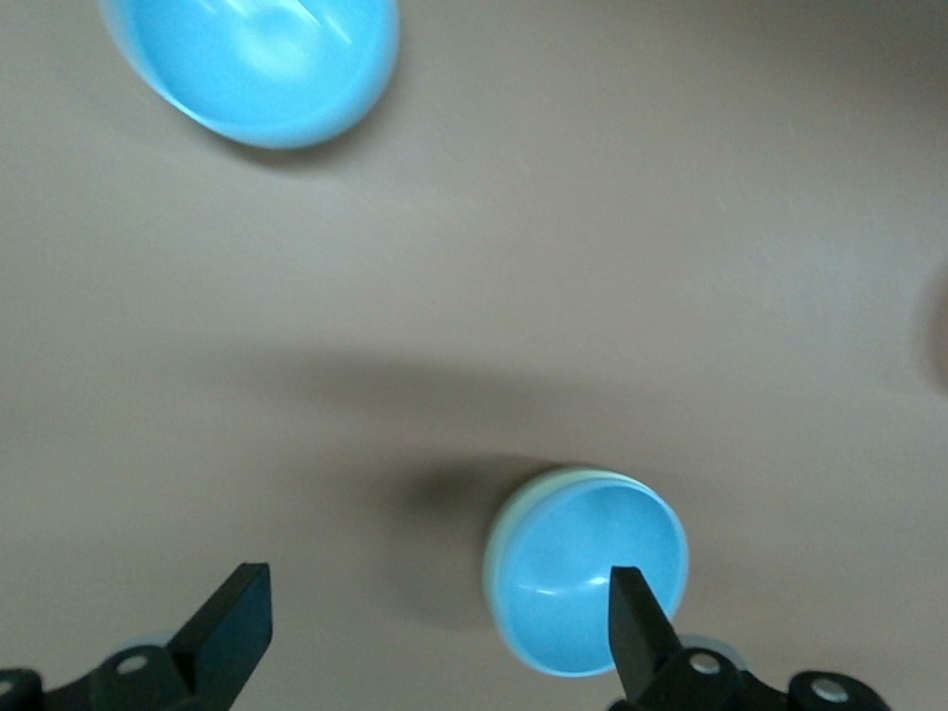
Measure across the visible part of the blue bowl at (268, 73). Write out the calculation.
Real span ≈ 12.6 cm
Edge pixels: (141, 74), (390, 74)
Apparent span = 390 - 141 = 249 px
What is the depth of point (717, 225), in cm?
40.0
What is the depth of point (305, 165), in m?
0.348
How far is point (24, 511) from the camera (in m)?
0.357
